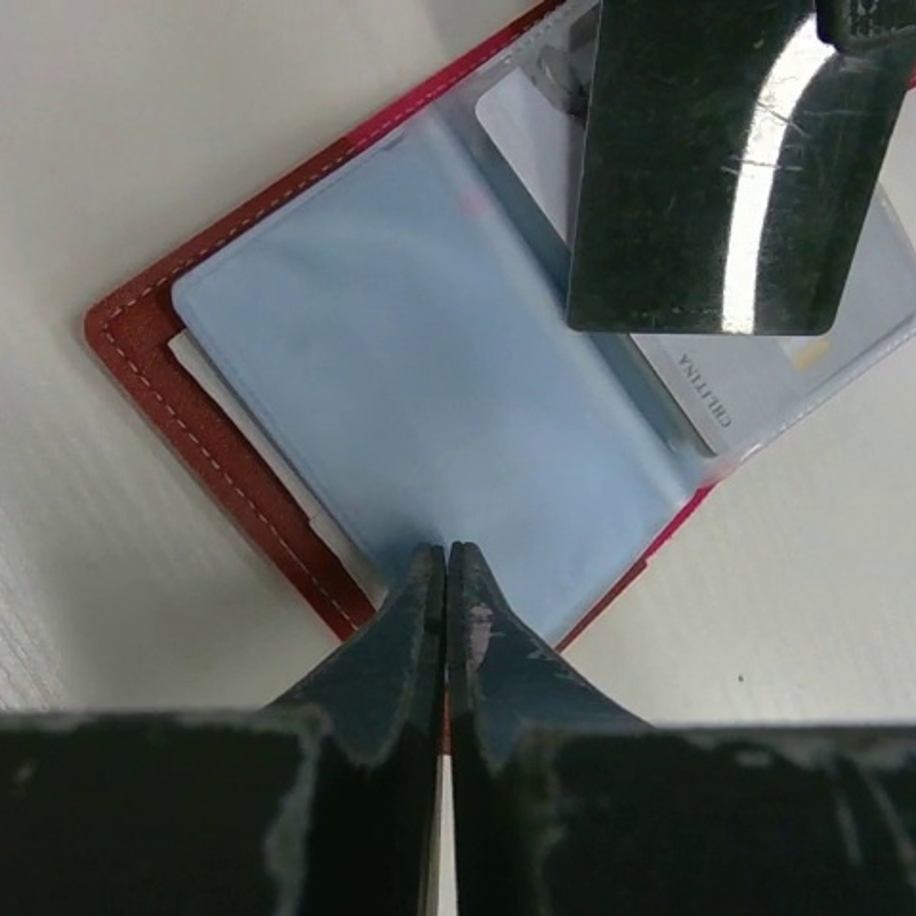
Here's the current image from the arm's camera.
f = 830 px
[request] In this image, how far are the gripper's fingertips from the card holder at x=132, y=323? Report lengths in inches. Round it. Leave out the unit.
[reply] 3
